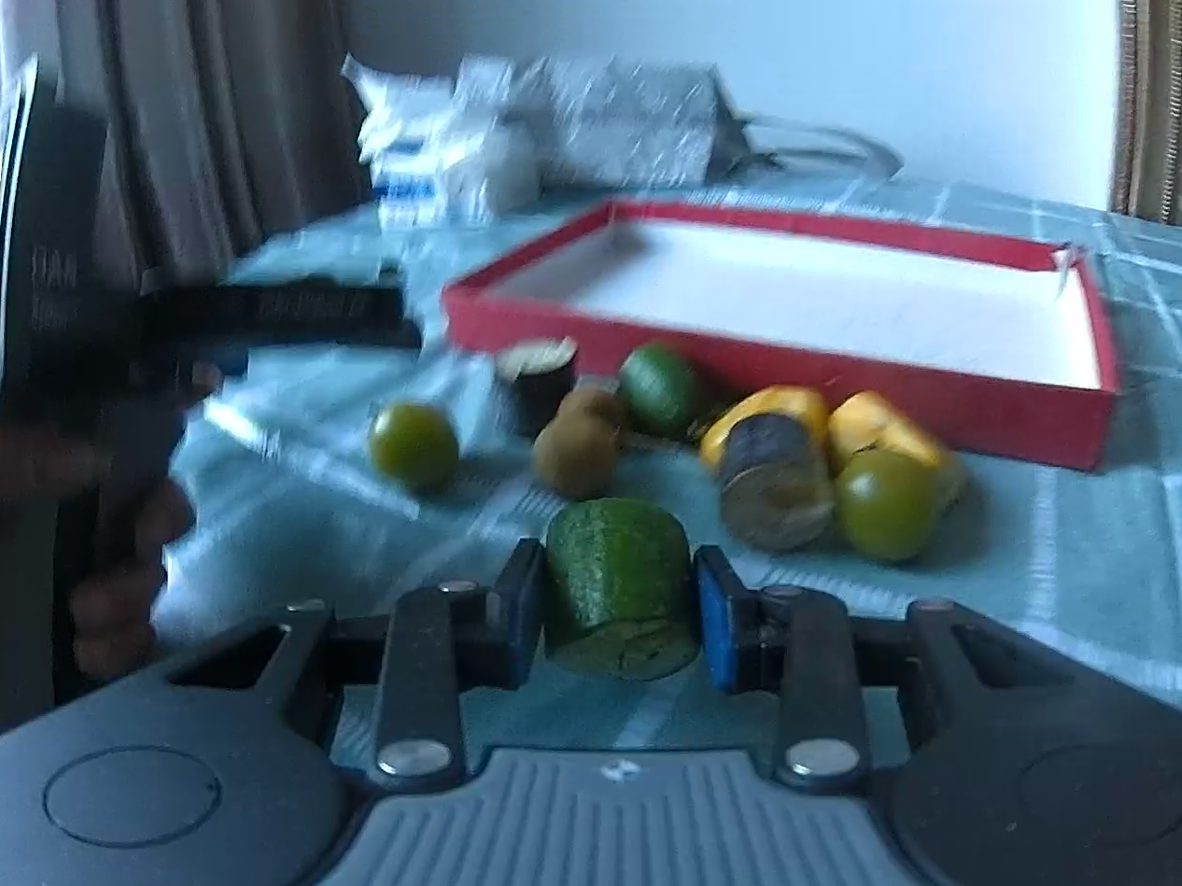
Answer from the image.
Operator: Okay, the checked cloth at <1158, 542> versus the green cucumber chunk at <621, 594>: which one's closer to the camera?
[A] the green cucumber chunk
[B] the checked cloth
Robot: A
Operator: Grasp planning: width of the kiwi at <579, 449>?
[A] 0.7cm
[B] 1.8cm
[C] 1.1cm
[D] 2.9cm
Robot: D
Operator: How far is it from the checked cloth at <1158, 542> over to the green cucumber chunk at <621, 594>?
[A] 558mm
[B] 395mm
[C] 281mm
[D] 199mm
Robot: D
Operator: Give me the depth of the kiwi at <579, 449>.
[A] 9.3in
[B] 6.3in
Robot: A
